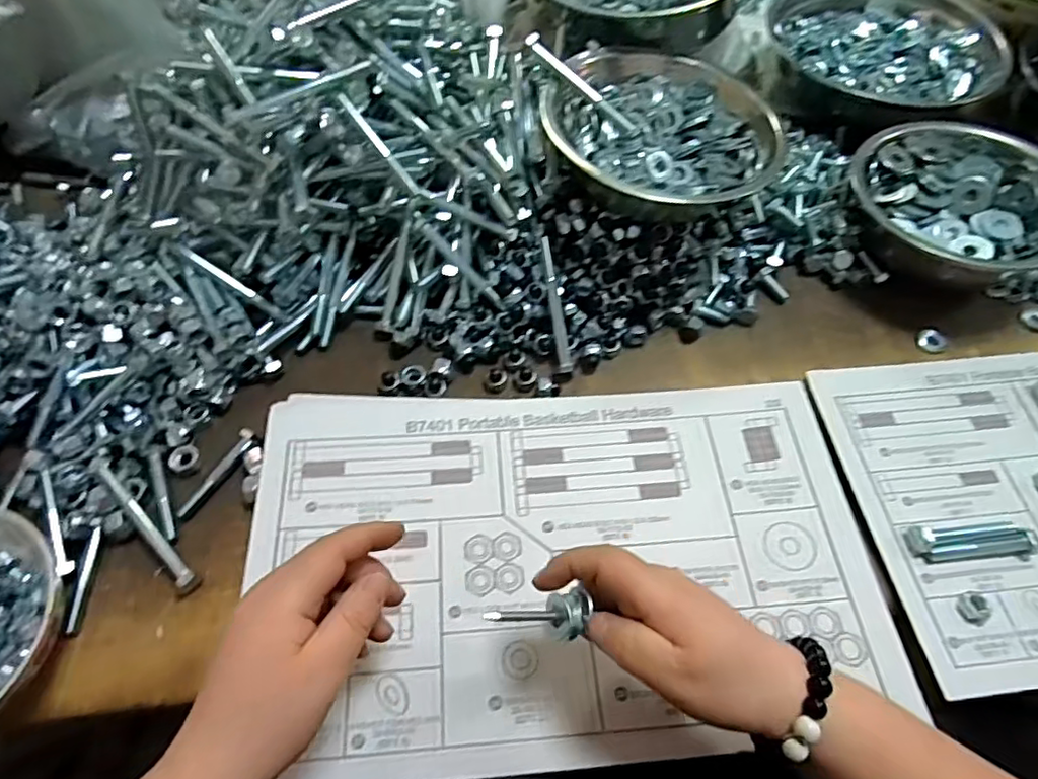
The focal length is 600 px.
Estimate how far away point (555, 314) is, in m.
0.463
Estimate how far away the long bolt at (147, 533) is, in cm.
39.4
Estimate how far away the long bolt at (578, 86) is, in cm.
46.5
